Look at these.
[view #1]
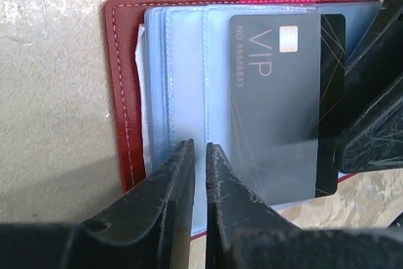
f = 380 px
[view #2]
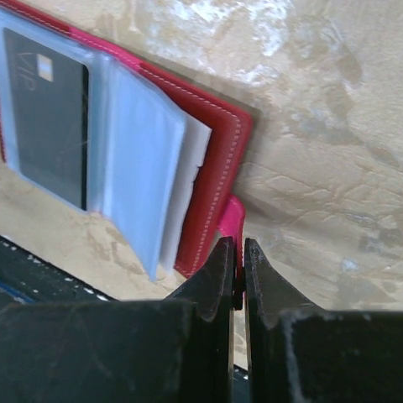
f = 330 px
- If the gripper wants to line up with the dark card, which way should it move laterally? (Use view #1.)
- right
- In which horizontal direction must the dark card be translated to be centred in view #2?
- right
